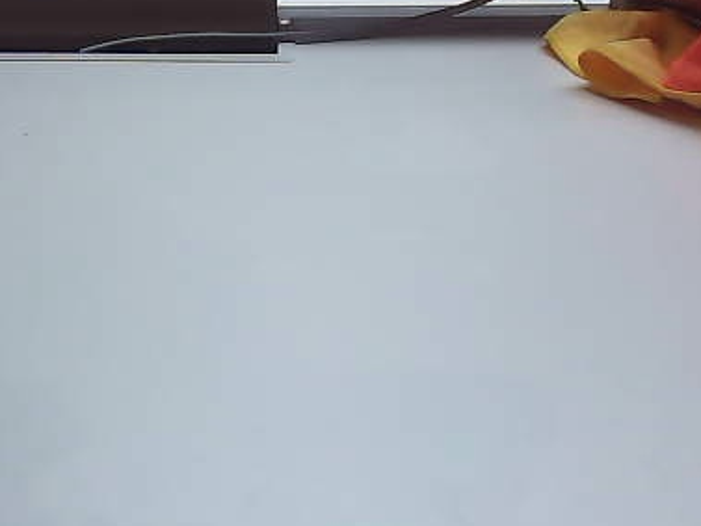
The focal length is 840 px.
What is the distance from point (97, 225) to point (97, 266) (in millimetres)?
41

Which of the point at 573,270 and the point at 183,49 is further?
the point at 183,49

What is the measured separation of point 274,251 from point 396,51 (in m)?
0.33

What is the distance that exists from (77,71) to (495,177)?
329 mm

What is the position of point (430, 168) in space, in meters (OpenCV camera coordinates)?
(0.046, -0.054, 0.500)

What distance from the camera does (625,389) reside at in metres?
0.33

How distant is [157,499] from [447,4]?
1.995ft

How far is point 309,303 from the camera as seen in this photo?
374 mm

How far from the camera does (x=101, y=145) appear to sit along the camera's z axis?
20.16 inches

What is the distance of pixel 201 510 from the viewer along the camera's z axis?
26.7 cm

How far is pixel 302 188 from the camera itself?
1.552 feet

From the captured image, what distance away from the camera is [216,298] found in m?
0.38

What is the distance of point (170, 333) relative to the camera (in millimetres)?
350

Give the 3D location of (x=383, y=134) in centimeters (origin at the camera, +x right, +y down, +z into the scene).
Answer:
(2.1, -8.0, 54.2)

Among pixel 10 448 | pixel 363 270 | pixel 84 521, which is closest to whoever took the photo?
pixel 84 521

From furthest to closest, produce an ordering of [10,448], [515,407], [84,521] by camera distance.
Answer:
[515,407] → [10,448] → [84,521]

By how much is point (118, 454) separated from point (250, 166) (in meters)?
0.24

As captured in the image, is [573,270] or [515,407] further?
[573,270]

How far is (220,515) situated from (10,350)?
128 mm

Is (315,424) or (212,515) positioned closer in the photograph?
(212,515)

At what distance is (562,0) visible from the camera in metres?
0.80

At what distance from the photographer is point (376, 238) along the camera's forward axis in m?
0.43

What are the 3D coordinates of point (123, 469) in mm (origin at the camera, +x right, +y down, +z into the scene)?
(-78, 71, 281)
